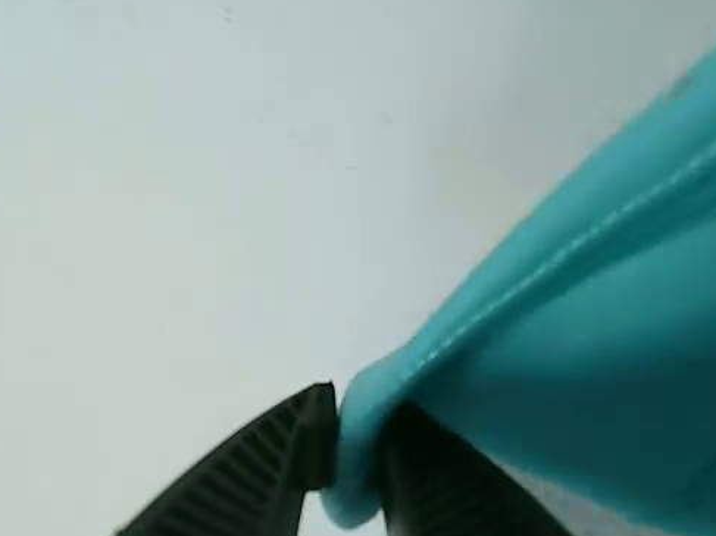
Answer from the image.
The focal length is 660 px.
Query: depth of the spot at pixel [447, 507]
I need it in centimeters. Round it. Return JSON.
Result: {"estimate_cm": 9}
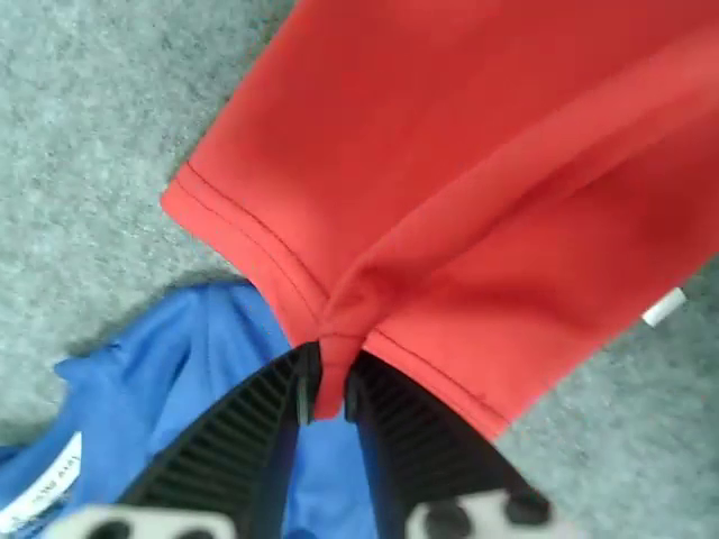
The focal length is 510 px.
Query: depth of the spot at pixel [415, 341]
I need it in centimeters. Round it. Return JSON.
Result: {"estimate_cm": 16}
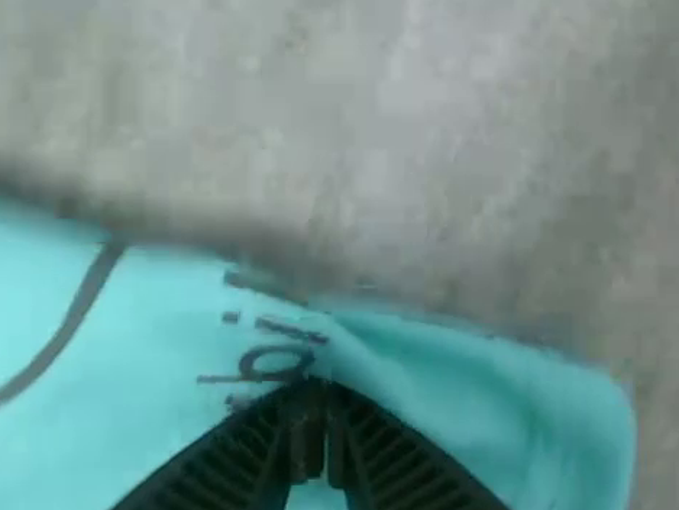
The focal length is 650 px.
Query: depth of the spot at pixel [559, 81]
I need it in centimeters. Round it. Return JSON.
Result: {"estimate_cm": 11}
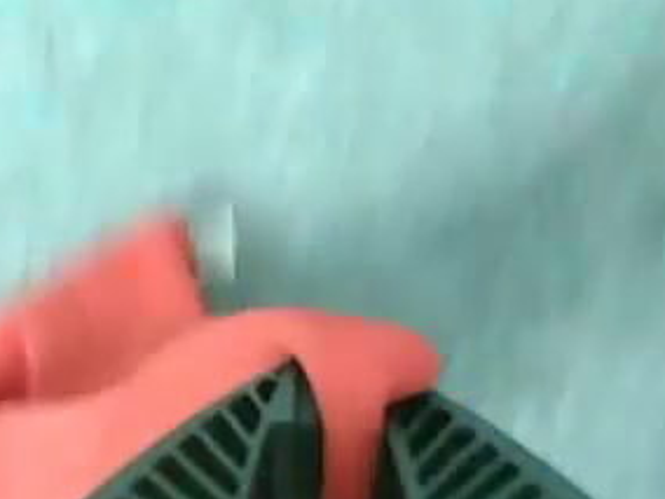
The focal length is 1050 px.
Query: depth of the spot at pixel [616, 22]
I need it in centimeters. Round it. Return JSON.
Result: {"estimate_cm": 32}
